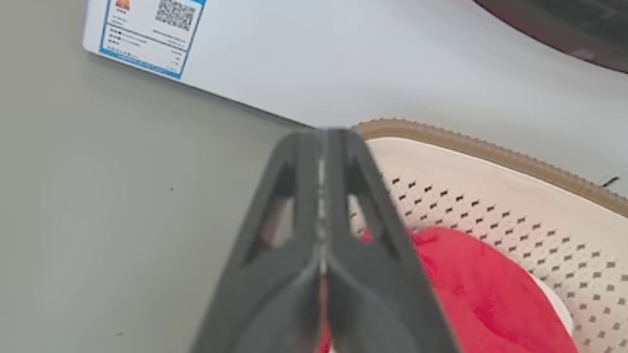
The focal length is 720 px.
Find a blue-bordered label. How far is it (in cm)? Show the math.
Location: (153, 9)
Edges: (107, 3), (195, 33)
Size in the image = sqrt((195 - 107)^2 + (33 - 3)^2) = 93 px
Actual size: about 6.8 cm
Distance = focal length * actual size / size in the image = 720 * 6.8 / 93 = 52.6 cm
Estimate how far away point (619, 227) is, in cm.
50.3
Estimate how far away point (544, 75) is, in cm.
53.2
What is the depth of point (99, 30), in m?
0.57
